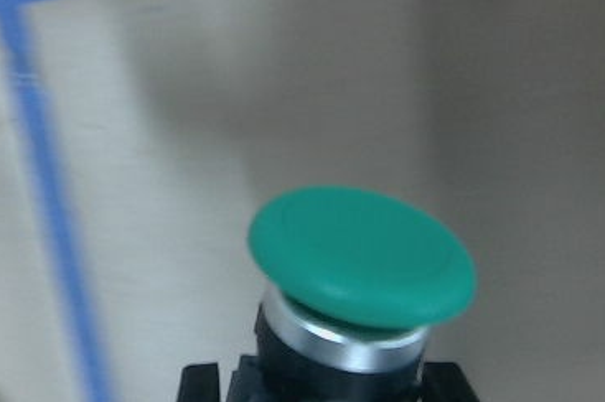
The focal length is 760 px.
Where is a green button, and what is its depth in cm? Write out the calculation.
Position in the image: (351, 254)
Edges: (251, 230), (473, 286)
Size in the image = √((473 − 251)² + (286 − 230)²) = 229 px
True size ≈ 3.9 cm
Depth = focal length × true size / size in the image = 760 × 3.9 / 229 = 12.9 cm
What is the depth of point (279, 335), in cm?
13.0
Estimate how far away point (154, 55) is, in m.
0.228
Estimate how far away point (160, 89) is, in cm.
23.1
